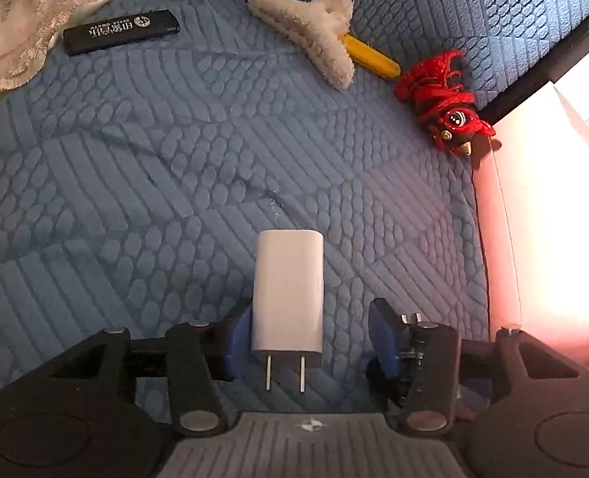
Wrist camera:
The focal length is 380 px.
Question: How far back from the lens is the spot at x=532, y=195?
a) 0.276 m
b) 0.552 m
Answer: a) 0.276 m

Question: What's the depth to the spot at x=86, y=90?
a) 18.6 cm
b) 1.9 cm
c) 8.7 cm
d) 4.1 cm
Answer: a) 18.6 cm

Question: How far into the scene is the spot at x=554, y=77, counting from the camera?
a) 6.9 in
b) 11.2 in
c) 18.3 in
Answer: b) 11.2 in

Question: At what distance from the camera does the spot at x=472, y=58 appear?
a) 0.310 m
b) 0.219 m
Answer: a) 0.310 m

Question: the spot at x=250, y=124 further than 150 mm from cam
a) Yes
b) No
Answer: a) Yes

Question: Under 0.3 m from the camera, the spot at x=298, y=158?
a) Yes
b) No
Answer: a) Yes

